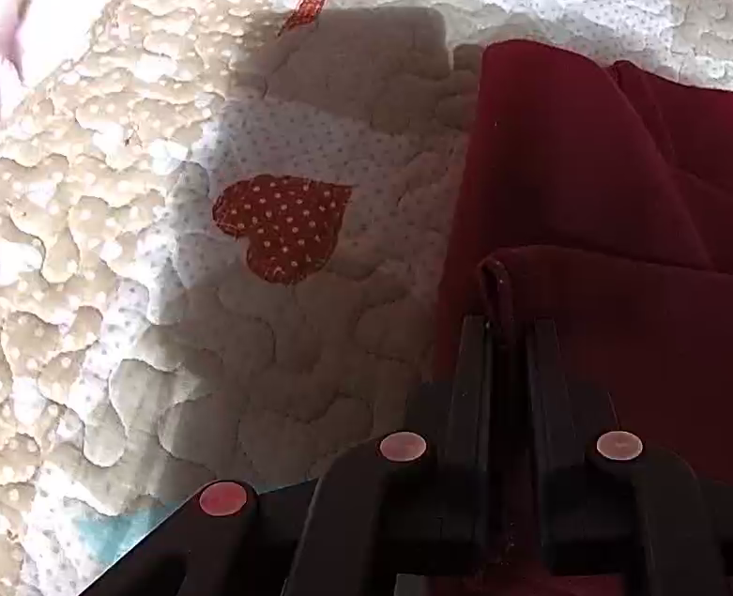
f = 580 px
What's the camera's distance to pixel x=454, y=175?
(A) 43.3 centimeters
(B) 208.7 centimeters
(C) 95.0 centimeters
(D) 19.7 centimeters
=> (D) 19.7 centimeters
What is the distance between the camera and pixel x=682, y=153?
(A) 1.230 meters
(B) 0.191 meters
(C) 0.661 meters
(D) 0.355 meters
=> (B) 0.191 meters
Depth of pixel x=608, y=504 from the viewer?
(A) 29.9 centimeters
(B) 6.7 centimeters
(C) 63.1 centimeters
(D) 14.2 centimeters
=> (B) 6.7 centimeters
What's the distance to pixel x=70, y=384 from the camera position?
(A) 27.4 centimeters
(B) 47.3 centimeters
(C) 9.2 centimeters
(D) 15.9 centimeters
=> (D) 15.9 centimeters
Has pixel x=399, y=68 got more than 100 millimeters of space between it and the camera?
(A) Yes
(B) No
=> (A) Yes
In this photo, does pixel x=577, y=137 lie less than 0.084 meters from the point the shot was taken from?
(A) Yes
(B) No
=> (B) No
